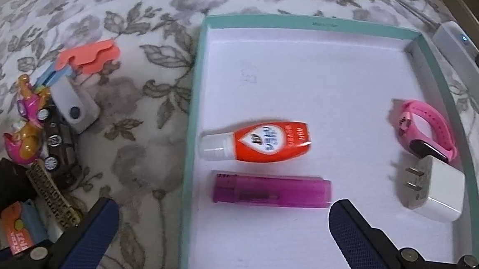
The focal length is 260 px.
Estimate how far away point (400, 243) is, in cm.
13.9
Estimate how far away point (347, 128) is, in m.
0.185
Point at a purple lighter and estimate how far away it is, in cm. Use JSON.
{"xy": [275, 191], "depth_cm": 15.9}
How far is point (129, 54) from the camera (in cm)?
24.2
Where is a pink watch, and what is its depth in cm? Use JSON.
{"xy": [425, 144], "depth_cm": 15.3}
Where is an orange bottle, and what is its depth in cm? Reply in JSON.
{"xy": [275, 140], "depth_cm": 16.4}
